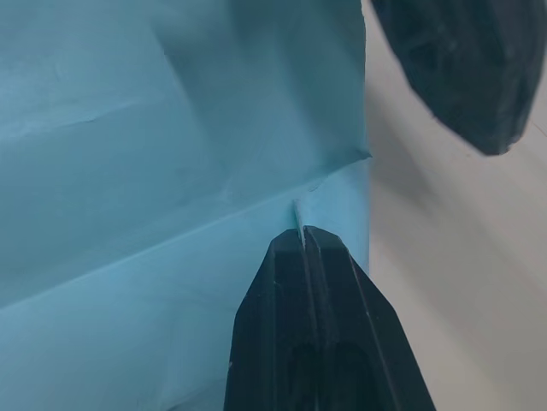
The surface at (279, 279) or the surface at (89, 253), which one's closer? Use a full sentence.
Of the surface at (279, 279) and the surface at (89, 253), the one nearer the lens is the surface at (279, 279).
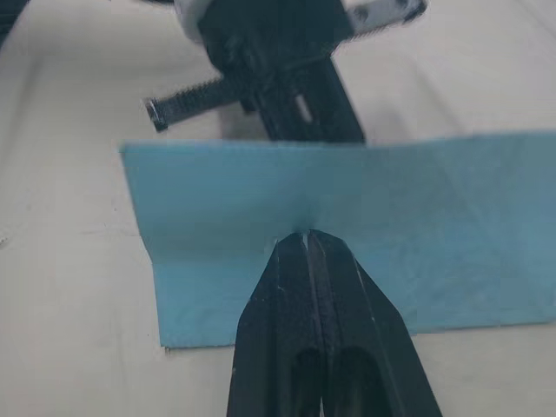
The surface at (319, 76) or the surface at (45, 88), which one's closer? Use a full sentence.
Of the surface at (319, 76) and the surface at (45, 88), the one nearer the lens is the surface at (319, 76).
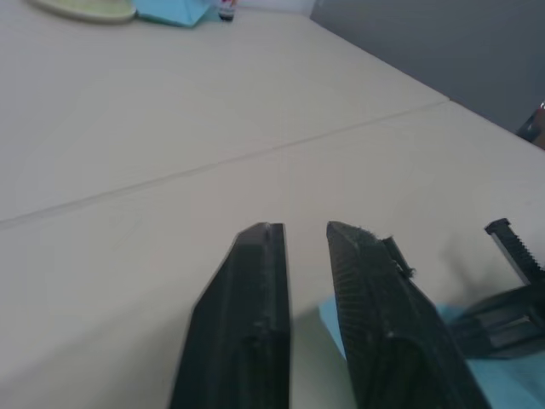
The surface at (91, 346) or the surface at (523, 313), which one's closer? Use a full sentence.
Of the surface at (91, 346) and the surface at (523, 313), the one nearer the lens is the surface at (91, 346).
